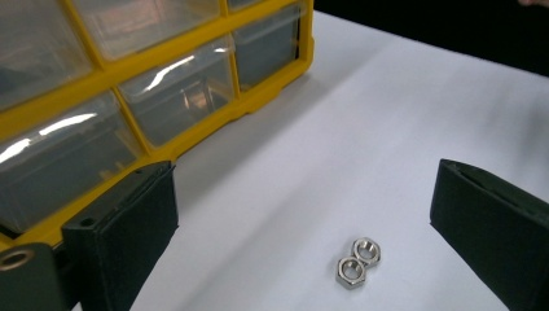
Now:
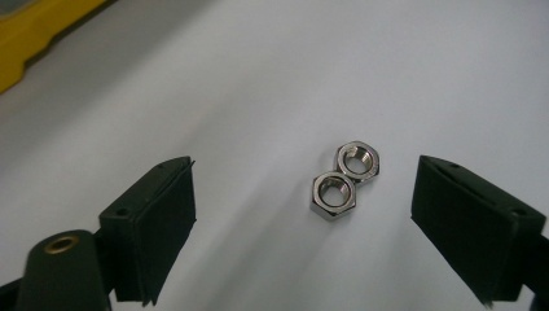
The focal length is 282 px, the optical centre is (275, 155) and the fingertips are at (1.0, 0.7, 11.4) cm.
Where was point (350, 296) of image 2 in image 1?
out of view
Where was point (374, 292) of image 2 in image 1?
out of view
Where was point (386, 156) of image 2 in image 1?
[385, 248]
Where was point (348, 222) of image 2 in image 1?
[361, 291]
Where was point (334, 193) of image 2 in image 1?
[352, 271]
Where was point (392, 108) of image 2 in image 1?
[389, 216]
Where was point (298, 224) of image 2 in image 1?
[328, 292]
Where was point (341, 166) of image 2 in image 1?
[355, 253]
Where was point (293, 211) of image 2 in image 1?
[324, 283]
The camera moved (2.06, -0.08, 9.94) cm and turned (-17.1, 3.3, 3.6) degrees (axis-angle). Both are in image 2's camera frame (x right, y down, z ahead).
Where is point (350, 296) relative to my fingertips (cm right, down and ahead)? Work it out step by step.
Same point in image 1: out of view, so can't triangulate
Depth ~ 12.4 cm
Right of the camera = (x - centre x) * depth / focal length = (350 - 275) * 12.4 / 282 = 3.3 cm
Down from the camera = (y - centre y) * depth / focal length = (296 - 155) * 12.4 / 282 = 6.2 cm
From the fingertips = (right, down, depth) - fingertips = (3.3, 6.2, 12.4) - (1.0, 0.7, 11.4) = (2.3, 5.5, 1.0) cm
Between the fingers? no
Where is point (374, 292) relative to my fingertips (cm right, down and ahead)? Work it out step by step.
Same point in image 1: out of view, so can't triangulate
Depth ~ 12.5 cm
Right of the camera = (x - centre x) * depth / focal length = (374 - 275) * 12.5 / 282 = 4.4 cm
Down from the camera = (y - centre y) * depth / focal length = (292 - 155) * 12.5 / 282 = 6.1 cm
From the fingertips = (right, down, depth) - fingertips = (4.4, 6.1, 12.5) - (1.0, 0.7, 11.4) = (3.4, 5.4, 1.1) cm
Between the fingers? no
